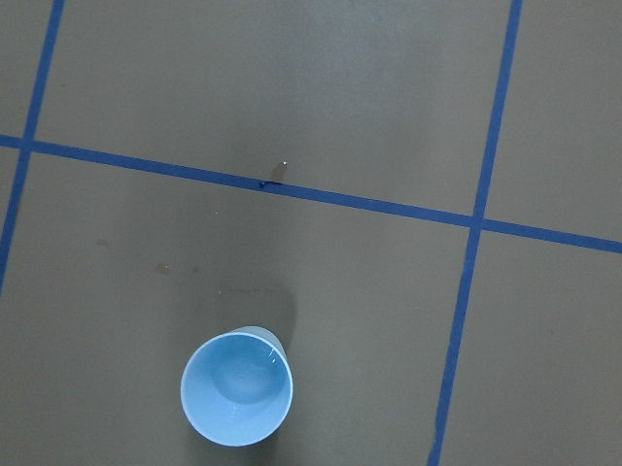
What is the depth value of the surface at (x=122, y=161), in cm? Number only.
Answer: 37.6
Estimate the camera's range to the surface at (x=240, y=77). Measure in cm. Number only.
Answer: 38.2
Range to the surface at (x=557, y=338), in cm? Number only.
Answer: 39.2
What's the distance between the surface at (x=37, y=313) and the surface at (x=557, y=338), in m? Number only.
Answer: 0.444
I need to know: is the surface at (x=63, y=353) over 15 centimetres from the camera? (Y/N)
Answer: Y.
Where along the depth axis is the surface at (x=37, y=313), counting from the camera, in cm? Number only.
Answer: 37.1
